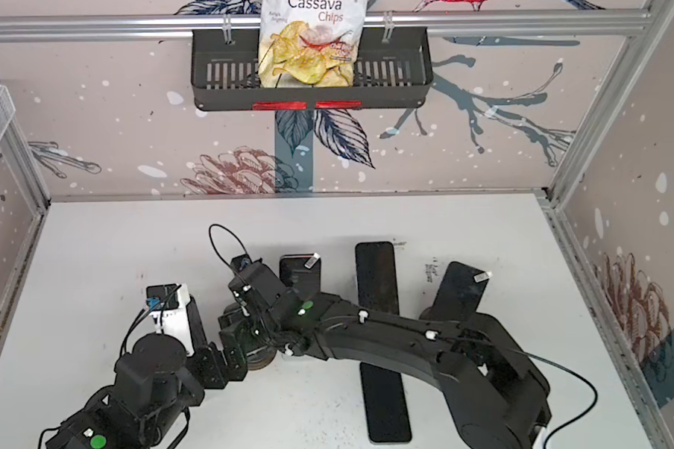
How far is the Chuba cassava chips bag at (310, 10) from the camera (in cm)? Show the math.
Real size ≈ 16.7 cm
Edge pixels: (258, 6), (362, 15)
Size in the image = √((362 − 258)² + (15 − 6)²) = 104 px
Focal length ≈ 540 px
Distance from the camera = focal length × real size ÷ size in the image = 540 × 16.7 ÷ 104 = 86.7 cm
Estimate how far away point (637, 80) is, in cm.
101.1
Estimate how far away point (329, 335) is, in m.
0.659
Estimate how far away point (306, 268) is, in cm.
90.9
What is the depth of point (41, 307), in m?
1.073
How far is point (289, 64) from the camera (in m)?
0.894
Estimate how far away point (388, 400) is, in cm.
92.2
